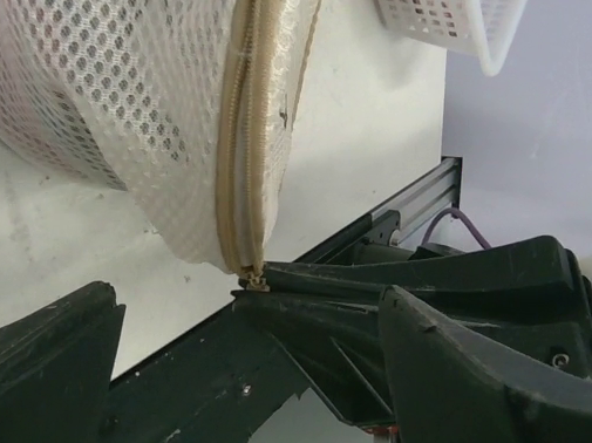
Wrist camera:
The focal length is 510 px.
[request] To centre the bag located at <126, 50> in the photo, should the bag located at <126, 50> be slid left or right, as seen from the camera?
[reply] right
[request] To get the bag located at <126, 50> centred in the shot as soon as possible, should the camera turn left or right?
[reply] left
